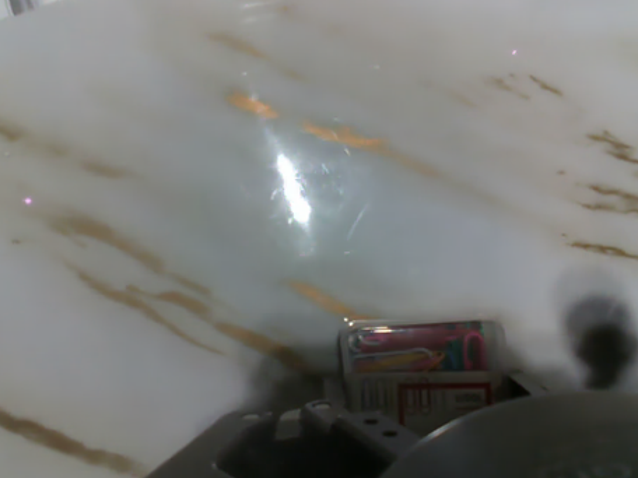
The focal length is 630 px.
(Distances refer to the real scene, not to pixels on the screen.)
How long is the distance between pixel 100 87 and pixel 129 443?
12.8 cm

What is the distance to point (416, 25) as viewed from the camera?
0.765ft

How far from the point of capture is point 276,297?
227mm

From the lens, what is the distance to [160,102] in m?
0.229

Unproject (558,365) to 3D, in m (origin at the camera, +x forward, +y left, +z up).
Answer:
(0.229, -0.086, -0.046)

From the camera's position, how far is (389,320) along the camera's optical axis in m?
0.228

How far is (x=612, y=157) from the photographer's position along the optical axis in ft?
0.765

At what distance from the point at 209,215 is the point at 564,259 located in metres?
0.130

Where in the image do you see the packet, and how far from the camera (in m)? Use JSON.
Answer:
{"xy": [414, 365], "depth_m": 0.190}

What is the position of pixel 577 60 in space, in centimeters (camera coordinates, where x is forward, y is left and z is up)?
(23.4, -9.5, 6.5)

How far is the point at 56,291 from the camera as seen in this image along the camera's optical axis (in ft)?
0.736

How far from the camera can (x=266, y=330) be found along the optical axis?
8.90 inches

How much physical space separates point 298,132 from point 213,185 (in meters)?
0.036

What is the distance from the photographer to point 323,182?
229 millimetres

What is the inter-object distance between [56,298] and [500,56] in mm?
182
